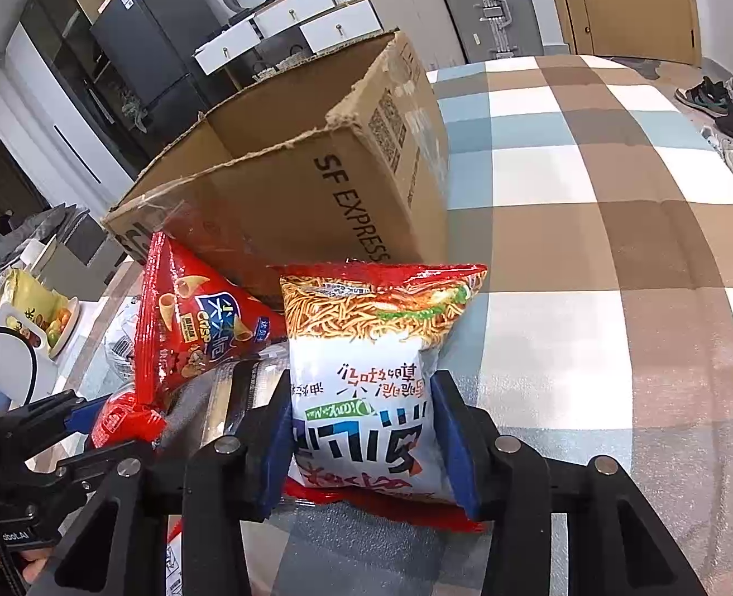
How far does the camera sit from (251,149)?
293 millimetres

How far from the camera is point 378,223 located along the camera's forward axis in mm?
125

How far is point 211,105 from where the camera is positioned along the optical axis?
5.449ft

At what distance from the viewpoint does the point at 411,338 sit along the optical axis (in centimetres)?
9.9

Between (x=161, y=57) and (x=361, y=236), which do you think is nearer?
(x=361, y=236)

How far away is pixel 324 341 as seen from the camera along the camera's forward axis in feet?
0.35

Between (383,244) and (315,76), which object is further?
(315,76)

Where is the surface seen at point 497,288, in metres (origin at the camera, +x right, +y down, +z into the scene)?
(0.065, -0.005, 0.162)

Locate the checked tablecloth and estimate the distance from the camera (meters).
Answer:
(601, 246), 0.148 meters

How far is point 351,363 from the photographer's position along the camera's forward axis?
0.10 m

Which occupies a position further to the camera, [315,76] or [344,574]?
[315,76]

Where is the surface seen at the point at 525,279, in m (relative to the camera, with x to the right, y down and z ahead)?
(0.079, -0.009, 0.158)

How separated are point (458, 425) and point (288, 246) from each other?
0.10 m

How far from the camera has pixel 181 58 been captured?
4.578 ft

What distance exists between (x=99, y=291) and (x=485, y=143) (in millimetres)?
1521

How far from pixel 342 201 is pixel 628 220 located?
160 mm

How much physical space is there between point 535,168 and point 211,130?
0.29m

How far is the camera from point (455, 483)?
79 mm
